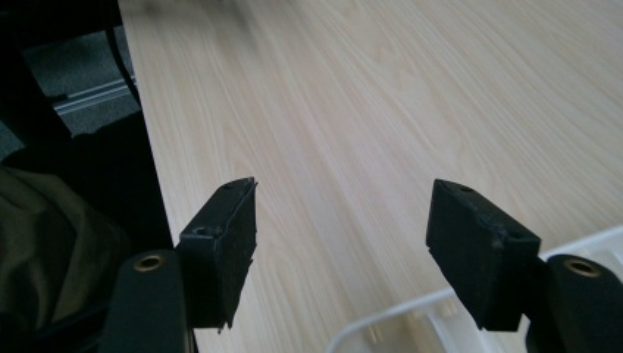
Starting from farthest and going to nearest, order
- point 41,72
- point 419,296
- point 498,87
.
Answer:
point 41,72 → point 498,87 → point 419,296

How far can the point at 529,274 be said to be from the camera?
0.07 metres

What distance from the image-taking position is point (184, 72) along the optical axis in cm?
33.1

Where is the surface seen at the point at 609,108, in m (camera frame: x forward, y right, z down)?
(0.284, 0.267, -0.061)

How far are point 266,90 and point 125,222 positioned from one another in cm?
22.8

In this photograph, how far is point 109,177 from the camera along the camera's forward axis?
0.38m

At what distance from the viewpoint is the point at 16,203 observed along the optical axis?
31.1cm

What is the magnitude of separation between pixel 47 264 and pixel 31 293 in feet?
0.09

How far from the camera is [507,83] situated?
0.994 ft

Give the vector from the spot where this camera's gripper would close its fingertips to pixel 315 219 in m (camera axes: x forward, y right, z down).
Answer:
(0.139, -0.006, 0.028)

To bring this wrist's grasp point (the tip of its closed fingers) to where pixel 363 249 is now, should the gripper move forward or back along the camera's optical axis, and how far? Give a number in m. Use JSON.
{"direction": "forward", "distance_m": 0.126}

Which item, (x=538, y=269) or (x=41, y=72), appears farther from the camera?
(x=41, y=72)

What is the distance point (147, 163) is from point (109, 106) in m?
0.90

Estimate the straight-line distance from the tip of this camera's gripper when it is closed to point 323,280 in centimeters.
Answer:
13.6

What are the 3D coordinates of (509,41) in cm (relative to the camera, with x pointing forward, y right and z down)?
(32.8, 20.5, -13.9)

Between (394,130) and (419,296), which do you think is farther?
(394,130)

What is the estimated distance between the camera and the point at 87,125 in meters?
1.07

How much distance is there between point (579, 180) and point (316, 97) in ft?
0.76

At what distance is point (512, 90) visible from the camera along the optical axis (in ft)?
0.98

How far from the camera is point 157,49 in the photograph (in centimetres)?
34.9

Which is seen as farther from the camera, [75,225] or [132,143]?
[132,143]

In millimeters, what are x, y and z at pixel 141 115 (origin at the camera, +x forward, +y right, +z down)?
(433, -230, -83)

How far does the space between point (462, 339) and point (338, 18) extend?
32.9 cm

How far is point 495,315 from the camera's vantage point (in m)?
0.07

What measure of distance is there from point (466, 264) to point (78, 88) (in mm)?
1412

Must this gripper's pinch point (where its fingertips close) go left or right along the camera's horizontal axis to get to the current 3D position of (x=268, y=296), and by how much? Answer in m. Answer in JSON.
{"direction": "left", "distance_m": 0.039}

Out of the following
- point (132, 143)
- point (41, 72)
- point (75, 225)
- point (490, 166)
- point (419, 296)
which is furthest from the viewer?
point (41, 72)
